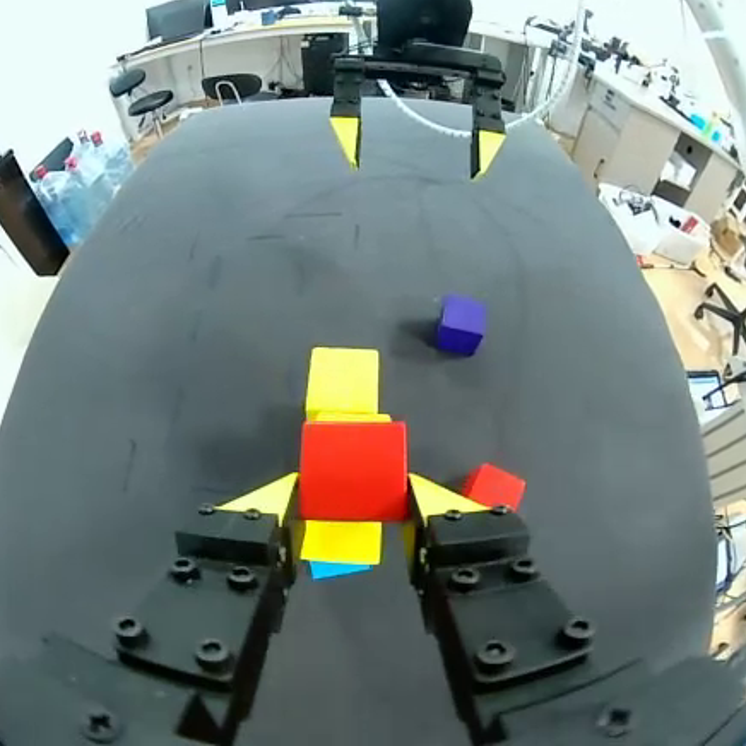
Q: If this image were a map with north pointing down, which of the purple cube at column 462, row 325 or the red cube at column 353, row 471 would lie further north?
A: the red cube
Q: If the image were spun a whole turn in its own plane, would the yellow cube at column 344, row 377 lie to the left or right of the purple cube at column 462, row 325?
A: left
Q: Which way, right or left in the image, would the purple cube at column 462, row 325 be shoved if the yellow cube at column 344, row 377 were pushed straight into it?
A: right
